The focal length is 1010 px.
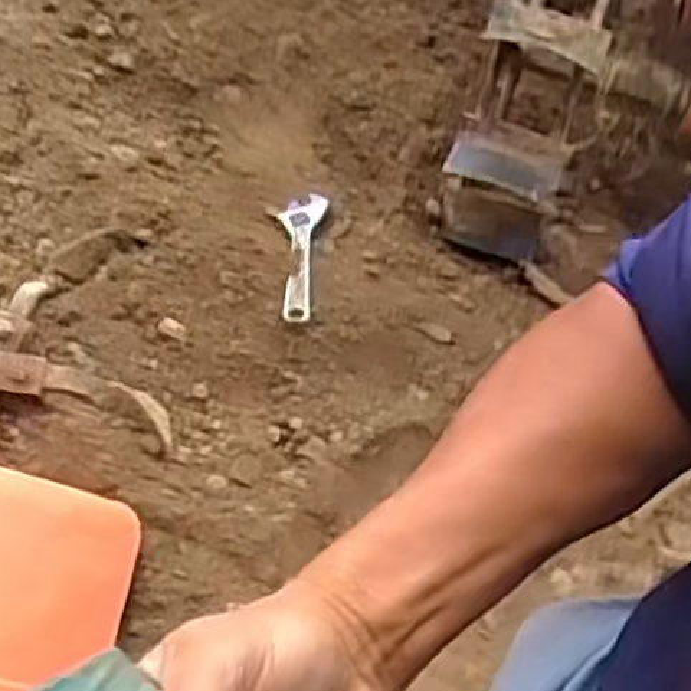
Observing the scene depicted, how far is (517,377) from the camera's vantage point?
460 mm

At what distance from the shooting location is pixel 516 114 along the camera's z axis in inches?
46.19

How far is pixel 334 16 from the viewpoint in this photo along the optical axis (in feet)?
3.717

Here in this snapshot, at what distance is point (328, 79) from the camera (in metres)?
1.101

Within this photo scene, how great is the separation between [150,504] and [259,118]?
18.45 inches

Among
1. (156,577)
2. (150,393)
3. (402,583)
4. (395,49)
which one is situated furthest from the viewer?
(395,49)

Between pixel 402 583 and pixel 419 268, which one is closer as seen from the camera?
pixel 402 583

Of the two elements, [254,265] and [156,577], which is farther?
[254,265]

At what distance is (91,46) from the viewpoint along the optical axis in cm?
117.2

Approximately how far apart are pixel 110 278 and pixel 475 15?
21.01 inches

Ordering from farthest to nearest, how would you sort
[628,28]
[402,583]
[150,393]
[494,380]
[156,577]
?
[628,28]
[150,393]
[156,577]
[494,380]
[402,583]

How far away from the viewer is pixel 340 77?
1.097m

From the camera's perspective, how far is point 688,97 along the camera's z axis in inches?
39.54

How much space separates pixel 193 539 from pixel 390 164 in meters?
0.438

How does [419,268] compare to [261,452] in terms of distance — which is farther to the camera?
[419,268]

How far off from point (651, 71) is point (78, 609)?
2.392 ft

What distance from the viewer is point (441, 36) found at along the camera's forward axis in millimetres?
1124

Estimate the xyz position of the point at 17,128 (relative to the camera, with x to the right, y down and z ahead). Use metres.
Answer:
(-0.367, -0.242, 1.139)

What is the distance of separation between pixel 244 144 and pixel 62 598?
21.21 inches

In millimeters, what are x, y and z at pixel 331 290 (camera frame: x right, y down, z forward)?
(-13, -51, 934)

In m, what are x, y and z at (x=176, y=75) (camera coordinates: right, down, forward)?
(-0.188, -0.300, 1.139)

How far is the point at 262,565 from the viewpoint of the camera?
811 mm

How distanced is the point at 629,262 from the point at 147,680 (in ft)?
0.920
